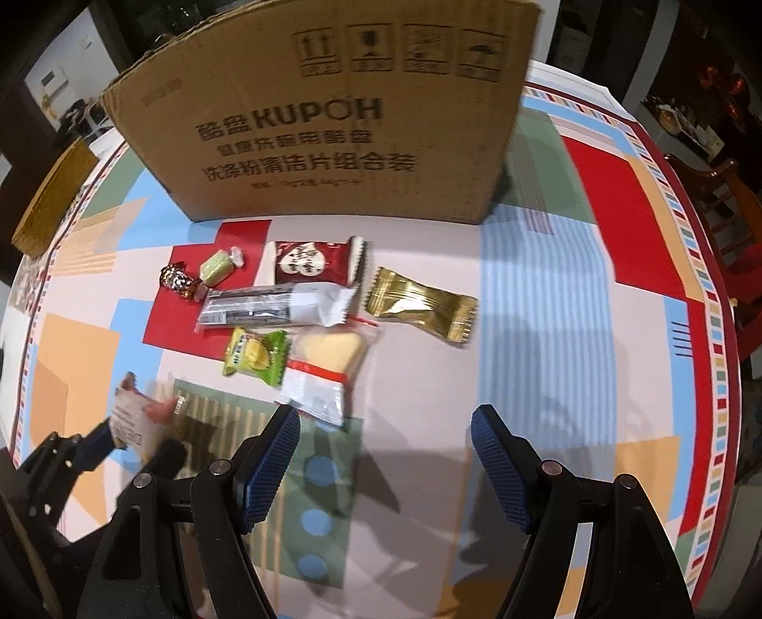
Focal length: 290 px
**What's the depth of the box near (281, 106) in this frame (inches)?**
4.0 inches.

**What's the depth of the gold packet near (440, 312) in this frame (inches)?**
6.2 inches.

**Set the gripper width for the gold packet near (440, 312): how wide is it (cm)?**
2.2 centimetres or so.

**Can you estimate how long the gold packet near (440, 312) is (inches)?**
That's around 2.3 inches.

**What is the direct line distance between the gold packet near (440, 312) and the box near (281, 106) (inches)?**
They're about 5.3 inches apart.

